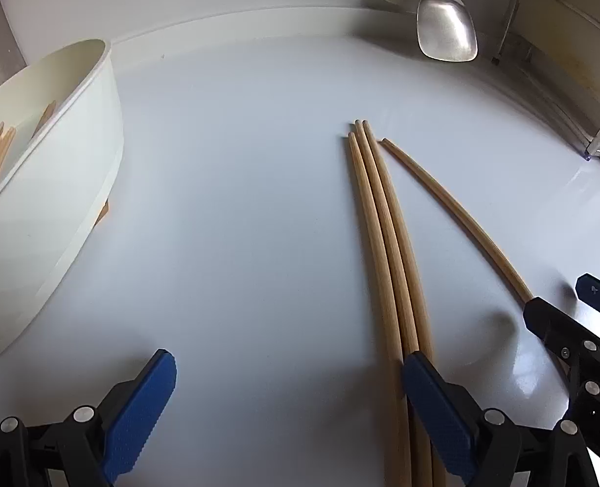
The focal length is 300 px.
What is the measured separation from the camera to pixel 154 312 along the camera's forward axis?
0.424ft

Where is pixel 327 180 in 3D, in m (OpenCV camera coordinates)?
(0.016, -0.037, 0.174)

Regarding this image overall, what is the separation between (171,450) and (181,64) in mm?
343

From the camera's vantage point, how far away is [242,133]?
0.647ft

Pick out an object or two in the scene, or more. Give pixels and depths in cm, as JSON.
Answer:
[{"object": "single chopstick", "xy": [451, 208], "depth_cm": 16.6}, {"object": "white oval tray", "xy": [60, 208], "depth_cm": 10.9}]

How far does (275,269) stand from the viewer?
14.3 cm

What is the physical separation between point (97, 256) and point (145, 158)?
0.261 feet

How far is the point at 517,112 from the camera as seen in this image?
0.250 meters

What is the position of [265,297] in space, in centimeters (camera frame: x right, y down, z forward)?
(-1.6, 2.5, 13.5)

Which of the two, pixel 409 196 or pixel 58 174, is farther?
pixel 409 196

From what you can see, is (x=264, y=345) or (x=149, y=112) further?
(x=149, y=112)

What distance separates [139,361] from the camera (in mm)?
116

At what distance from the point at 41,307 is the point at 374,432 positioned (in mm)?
181

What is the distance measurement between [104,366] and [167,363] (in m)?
0.047

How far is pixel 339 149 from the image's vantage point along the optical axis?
0.189 m

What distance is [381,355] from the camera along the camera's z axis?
0.122 metres

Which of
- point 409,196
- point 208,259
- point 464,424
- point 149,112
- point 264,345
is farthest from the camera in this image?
point 149,112

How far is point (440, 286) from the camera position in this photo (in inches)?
5.50
